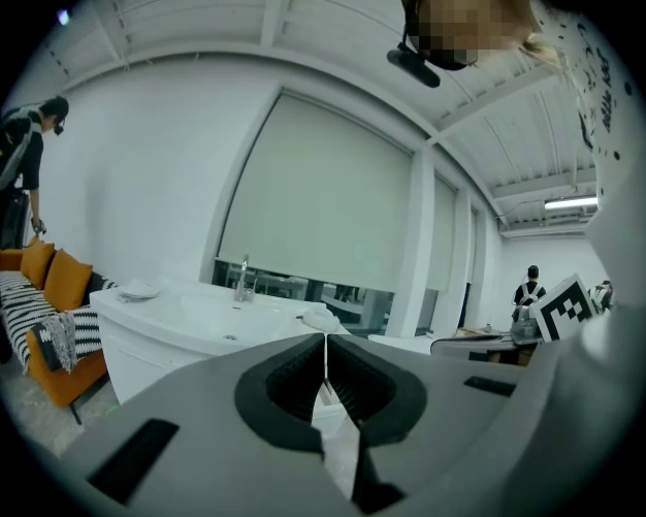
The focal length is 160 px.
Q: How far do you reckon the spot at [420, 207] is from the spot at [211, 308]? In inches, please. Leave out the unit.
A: 72.1
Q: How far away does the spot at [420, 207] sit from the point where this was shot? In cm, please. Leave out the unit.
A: 135.8
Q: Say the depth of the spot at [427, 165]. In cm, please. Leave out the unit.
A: 140.4
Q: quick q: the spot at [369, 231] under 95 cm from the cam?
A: nope
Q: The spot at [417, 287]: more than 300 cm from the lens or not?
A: nope
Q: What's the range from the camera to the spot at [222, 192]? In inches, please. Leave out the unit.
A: 31.3
